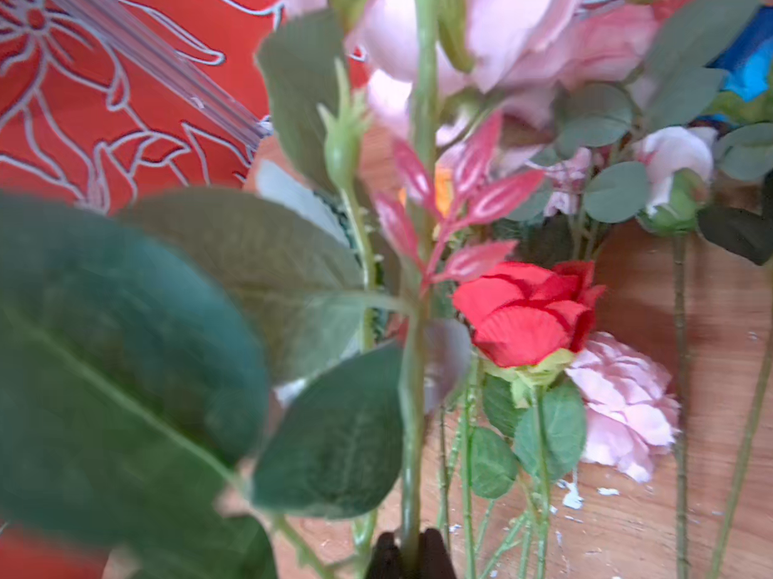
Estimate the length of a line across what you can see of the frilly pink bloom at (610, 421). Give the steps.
Physical size ≈ 5.8 cm
Endpoints: (587, 460), (649, 358)
Size in pixels = sqrt((649 - 587)^2 + (460 - 358)^2) = 119 px
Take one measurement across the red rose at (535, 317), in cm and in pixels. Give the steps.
Physical size ≈ 4.7 cm
Endpoints: (519, 263), (547, 356)
Size in pixels = sqrt((547 - 519)^2 + (356 - 263)^2) = 97 px
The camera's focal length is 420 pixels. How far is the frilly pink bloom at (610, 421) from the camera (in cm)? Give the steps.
Depth = focal length * physical size / size in pixels = 420 * 5.8 / 119 = 20.5 cm
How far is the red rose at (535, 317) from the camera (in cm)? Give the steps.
Depth = focal length * physical size / size in pixels = 420 * 4.7 / 97 = 20.4 cm
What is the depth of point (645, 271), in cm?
27.1
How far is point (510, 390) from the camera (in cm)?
23.8
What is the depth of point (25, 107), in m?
0.508
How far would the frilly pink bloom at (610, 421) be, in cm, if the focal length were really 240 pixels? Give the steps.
Depth = focal length * physical size / size in pixels = 240 * 5.8 / 119 = 11.7 cm
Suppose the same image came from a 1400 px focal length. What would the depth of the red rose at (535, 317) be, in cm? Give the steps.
Depth = focal length * physical size / size in pixels = 1400 * 4.7 / 97 = 67.8 cm
